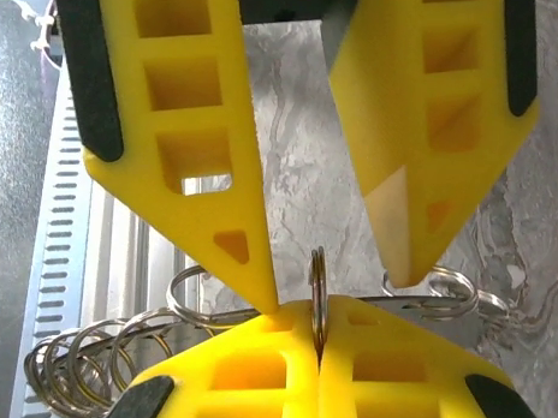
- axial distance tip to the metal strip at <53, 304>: 8.1 in
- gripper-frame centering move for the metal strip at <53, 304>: left: 8.0 in and down: 7.6 in
